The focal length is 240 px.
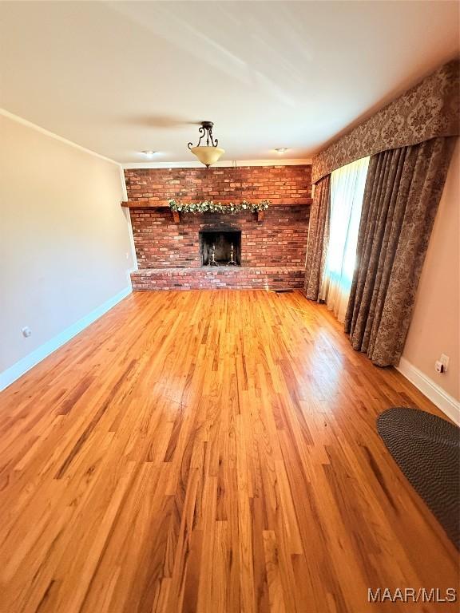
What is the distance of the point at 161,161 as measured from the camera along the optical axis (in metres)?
4.25

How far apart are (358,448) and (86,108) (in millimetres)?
3314

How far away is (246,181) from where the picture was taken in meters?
4.47

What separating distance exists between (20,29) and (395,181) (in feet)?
8.34

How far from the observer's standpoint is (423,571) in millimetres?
954

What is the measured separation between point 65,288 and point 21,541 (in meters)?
2.46

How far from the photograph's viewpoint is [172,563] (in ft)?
3.24

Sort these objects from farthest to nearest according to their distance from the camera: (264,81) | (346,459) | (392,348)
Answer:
1. (392,348)
2. (264,81)
3. (346,459)

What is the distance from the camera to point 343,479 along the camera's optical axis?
4.24 ft

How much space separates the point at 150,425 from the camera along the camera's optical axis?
65.3 inches

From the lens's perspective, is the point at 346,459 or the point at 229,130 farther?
the point at 229,130

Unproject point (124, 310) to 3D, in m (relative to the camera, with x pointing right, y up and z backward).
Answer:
(-1.67, -0.06, -3.77)

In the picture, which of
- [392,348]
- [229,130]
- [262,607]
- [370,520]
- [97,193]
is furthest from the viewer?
[97,193]

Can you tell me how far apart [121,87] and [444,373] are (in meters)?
3.09

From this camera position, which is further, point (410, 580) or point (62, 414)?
point (62, 414)

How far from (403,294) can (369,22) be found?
65.4 inches

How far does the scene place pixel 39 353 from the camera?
8.09 feet

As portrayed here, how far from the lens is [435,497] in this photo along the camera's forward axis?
3.91ft

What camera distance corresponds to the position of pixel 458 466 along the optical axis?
1.32 meters

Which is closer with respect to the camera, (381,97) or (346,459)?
(346,459)

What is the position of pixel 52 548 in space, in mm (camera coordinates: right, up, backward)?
(-769, -1049, -1036)

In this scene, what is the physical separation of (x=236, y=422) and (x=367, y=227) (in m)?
2.20

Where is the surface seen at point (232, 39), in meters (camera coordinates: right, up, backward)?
(0.01, 1.41, -1.26)
